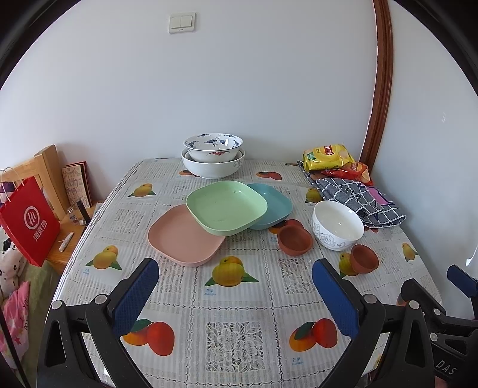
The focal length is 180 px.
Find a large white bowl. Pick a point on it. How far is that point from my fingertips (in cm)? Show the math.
Where the fingertips would meet: at (235, 255), depth: about 13.1 cm
Large white bowl: at (213, 165), depth: about 47.4 cm
Ahead = object depth - fingertip depth = 47.4 - 13.1 = 34.3 cm
Right of the fingertips: about -6.0 cm
Down from the fingertips: about -14.5 cm
Distance = sqrt(ahead^2 + right^2 + down^2) = sqrt(34.3^2 + (-6.0)^2 + (-14.5)^2) = 37.7 cm
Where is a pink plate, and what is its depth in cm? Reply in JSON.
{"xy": [182, 235], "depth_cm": 34.9}
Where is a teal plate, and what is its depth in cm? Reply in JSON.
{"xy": [273, 206], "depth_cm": 44.0}
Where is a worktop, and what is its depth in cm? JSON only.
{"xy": [239, 337], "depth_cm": 21.0}
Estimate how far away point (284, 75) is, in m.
0.505
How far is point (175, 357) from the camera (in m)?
0.176
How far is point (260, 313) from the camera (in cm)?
24.2
